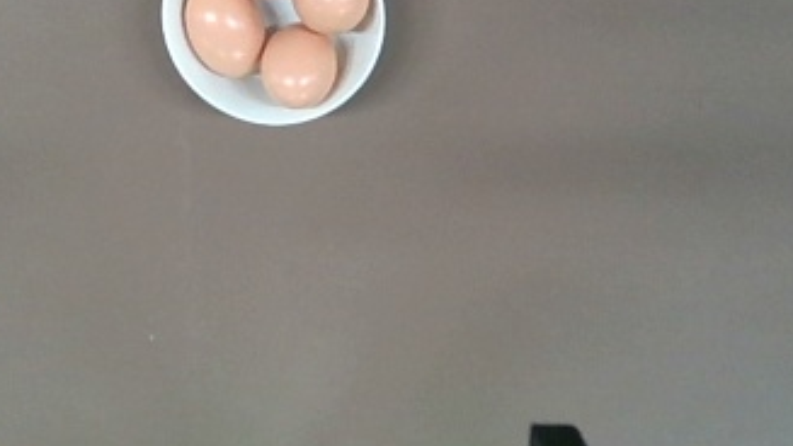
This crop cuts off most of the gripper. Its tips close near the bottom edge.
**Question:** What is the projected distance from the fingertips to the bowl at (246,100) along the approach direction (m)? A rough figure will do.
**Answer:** Around 0.36 m

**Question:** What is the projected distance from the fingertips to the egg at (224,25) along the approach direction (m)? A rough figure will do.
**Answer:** Around 0.35 m

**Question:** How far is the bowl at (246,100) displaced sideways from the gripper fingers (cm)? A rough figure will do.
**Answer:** Left: 3 cm

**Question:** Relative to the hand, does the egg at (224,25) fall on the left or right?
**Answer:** Left

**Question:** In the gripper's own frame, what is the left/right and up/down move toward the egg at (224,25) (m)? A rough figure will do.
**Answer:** Left: 0.04 m, up: 0.06 m

